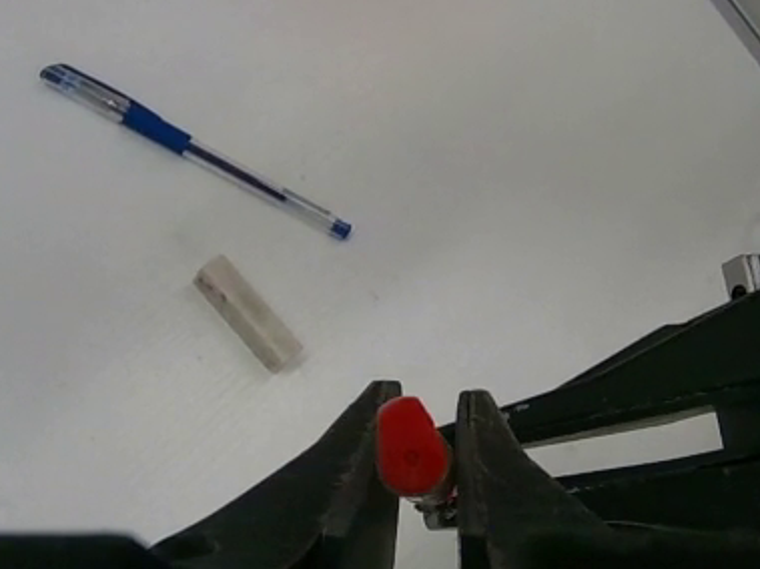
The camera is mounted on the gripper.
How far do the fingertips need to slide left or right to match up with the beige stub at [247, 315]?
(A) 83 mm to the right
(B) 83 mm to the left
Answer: B
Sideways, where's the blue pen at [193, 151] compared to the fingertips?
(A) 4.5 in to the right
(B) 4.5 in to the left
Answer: B
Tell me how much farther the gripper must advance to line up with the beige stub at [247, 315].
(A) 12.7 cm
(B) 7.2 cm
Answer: A
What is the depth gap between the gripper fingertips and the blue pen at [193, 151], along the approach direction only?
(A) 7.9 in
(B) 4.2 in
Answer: A
